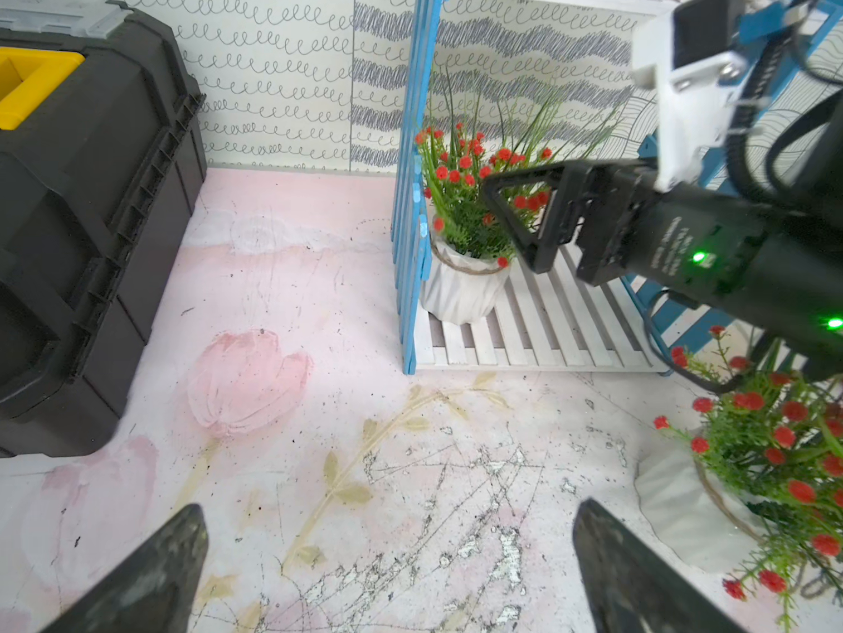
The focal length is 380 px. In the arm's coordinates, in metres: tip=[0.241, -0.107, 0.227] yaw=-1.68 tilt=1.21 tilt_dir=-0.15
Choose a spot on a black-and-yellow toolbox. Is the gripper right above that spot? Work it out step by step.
Black-and-yellow toolbox: pixel (35, 154)
Going straight down, the gripper lands at: (356, 619)
Offset right in the picture ≈ -0.225 m
Offset up in the picture ≈ 0.203 m
Picture right, in the arm's axes = (cos(yaw), sin(yaw)) = (cos(-1.68), sin(-1.68)) = (-0.109, -0.994)
Picture up, in the arm's axes = (-sin(yaw), cos(yaw)) = (0.994, -0.109)
Move = offset right * picture right + offset up * picture up = -0.225 * (-0.109, -0.994) + 0.203 * (0.994, -0.109) = (0.226, 0.202) m
Goal = tip + move = (0.241, -0.107) + (0.226, 0.202) = (0.467, 0.095) m
Distance to move = sqrt(0.226^2 + 0.202^2) = 0.303 m
Lined up (within 0.02 m)? 0.303 >= 0.02, so no
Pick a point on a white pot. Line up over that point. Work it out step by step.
White pot: pixel (693, 526)
Going straight down, the gripper lands at: (356, 619)
Offset right in the picture ≈ 0.246 m
Offset up in the picture ≈ 0.052 m
Picture right, in the arm's axes = (cos(yaw), sin(yaw)) = (cos(-1.68), sin(-1.68)) = (-0.109, -0.994)
Picture up, in the arm's axes = (-sin(yaw), cos(yaw)) = (0.994, -0.109)
Move = offset right * picture right + offset up * picture up = 0.246 * (-0.109, -0.994) + 0.052 * (0.994, -0.109) = (0.025, -0.250) m
Goal = tip + move = (0.241, -0.107) + (0.025, -0.250) = (0.266, -0.357) m
Distance to move = sqrt(0.025^2 + (-0.250)^2) = 0.251 m
Lined up before the move (within 0.02 m)? 0.251 >= 0.02, so no
